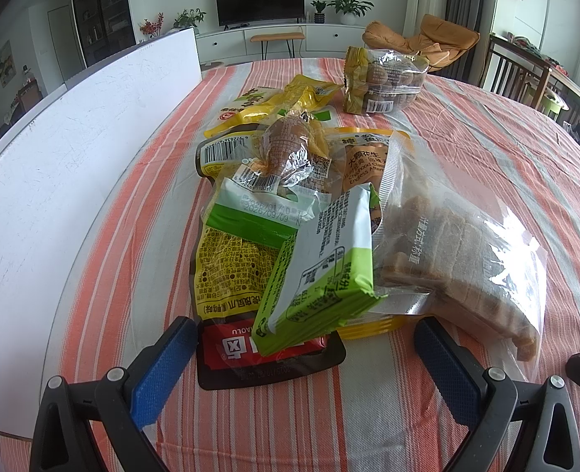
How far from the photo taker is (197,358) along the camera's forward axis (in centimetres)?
10.2

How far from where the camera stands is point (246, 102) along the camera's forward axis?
230 millimetres

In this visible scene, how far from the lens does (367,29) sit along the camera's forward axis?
4.647ft

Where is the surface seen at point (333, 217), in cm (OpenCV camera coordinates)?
(1.5, -0.6, 8.8)

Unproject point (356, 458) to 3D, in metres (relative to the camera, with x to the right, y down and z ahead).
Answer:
(0.026, 0.090, 0.073)

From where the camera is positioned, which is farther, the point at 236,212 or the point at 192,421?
the point at 236,212

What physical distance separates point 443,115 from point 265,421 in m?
0.341

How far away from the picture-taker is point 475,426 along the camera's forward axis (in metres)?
0.040

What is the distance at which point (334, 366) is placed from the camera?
9.7 centimetres

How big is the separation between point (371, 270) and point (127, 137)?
0.248 meters

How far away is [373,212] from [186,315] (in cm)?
10.0

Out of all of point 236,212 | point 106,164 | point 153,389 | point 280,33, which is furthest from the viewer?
point 280,33

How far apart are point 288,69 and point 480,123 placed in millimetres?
298

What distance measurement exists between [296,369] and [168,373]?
5.2 cm

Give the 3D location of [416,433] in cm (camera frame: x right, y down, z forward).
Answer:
(5.3, 8.5, 7.5)

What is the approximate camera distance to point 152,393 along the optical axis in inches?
2.56

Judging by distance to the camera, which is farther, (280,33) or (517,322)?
(280,33)

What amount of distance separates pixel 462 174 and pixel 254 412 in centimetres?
22.4

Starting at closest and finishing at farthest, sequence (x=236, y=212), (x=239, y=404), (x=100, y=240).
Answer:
1. (x=239, y=404)
2. (x=236, y=212)
3. (x=100, y=240)

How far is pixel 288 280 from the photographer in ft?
0.284

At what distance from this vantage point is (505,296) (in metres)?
0.076

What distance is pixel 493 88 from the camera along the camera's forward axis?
4.645 ft

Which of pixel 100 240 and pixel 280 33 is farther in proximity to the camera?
pixel 280 33
